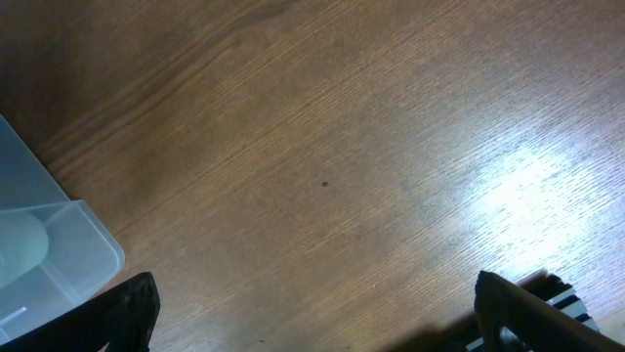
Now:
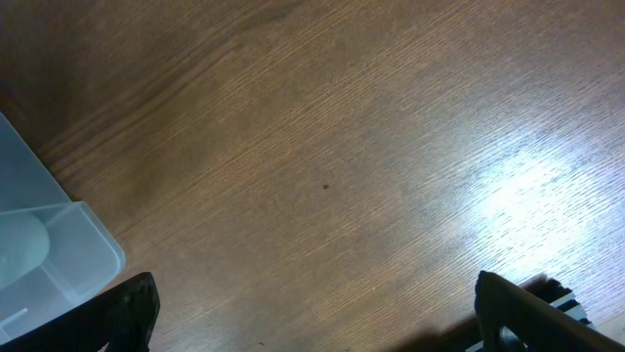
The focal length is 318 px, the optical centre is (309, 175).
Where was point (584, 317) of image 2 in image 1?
[584, 312]
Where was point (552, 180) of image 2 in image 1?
[552, 175]
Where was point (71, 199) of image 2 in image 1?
[70, 198]
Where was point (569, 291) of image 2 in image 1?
[570, 287]
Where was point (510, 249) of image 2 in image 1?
[510, 245]
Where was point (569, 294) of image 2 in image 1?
[570, 290]
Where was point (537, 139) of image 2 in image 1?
[537, 134]
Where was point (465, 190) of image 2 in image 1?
[464, 186]
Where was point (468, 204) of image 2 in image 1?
[467, 200]
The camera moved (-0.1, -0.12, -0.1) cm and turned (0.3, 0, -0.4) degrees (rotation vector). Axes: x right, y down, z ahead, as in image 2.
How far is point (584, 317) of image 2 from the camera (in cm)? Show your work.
In image 1: (584, 312)
Lens distortion: small
With the camera's turn undone = (584, 312) rotated by (-0.3, 0, 0.4) degrees = (584, 316)
Disparity in y = 316 - 317 = -1 px, too small to triangulate
Depth: about 27.5 cm
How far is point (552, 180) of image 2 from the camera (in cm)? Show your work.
In image 1: (552, 175)
Lens distortion: small
With the camera's turn undone = (552, 175) rotated by (-0.3, 0, 0.4) degrees = (552, 178)
Disparity in y = 178 - 180 = -2 px, too small to triangulate
Depth: about 27.0 cm
